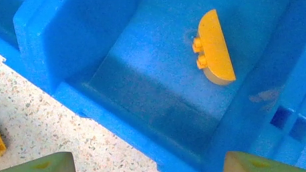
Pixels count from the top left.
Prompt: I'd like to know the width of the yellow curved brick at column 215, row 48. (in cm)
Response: 2.8

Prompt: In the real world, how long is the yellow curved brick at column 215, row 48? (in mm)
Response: 59

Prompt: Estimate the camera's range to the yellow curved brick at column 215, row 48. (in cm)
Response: 21.5

